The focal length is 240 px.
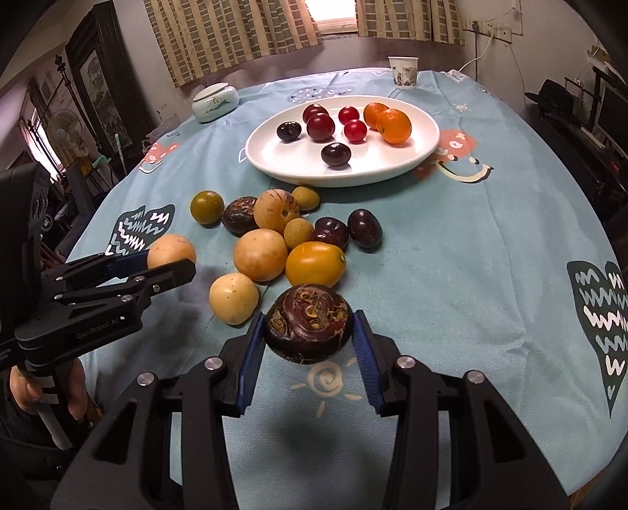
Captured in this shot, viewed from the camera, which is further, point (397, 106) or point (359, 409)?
point (397, 106)

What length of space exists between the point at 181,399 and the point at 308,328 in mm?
62

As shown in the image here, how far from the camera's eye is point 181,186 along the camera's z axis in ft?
1.10

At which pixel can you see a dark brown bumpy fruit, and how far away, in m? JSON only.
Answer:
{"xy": [308, 323], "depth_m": 0.106}

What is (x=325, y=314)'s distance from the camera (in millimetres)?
109

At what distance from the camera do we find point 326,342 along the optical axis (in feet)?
0.34

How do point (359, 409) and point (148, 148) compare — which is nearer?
point (359, 409)

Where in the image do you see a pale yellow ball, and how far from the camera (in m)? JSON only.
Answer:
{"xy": [234, 298], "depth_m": 0.162}

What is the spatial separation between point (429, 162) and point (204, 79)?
144.9cm

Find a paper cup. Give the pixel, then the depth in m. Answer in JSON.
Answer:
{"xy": [403, 73], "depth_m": 0.396}

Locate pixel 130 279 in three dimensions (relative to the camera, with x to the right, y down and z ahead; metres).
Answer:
(-0.112, 0.014, 0.119)

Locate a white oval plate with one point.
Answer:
[393,165]

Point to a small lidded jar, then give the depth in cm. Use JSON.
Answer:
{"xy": [215, 103], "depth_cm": 50.0}

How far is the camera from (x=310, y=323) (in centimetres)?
10.6

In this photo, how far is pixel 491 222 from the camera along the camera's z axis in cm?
17.9

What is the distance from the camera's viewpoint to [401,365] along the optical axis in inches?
2.87

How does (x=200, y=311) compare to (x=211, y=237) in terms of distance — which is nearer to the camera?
(x=200, y=311)

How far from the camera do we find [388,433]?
0.352 ft

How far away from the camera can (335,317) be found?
0.360ft

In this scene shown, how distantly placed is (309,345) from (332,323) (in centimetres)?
1.4

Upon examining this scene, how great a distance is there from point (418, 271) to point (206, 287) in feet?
0.59

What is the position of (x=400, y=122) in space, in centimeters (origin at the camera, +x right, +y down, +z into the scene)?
(10.7, -16.1, 24.3)
